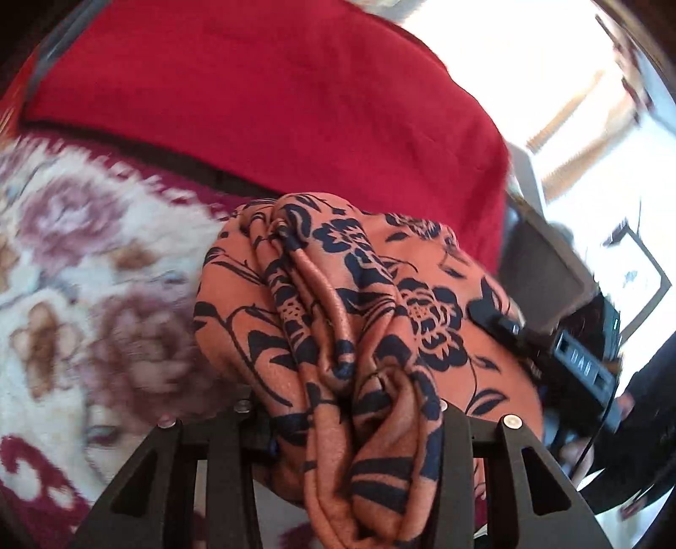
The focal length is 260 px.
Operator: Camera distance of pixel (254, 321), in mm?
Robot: 94 mm.
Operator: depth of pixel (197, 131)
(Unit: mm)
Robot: 301 mm.
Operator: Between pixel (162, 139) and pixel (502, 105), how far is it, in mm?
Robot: 1020 mm.
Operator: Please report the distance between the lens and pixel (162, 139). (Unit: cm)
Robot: 28 cm.
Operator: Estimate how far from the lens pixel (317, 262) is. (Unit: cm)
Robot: 10 cm.
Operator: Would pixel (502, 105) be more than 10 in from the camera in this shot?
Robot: Yes.
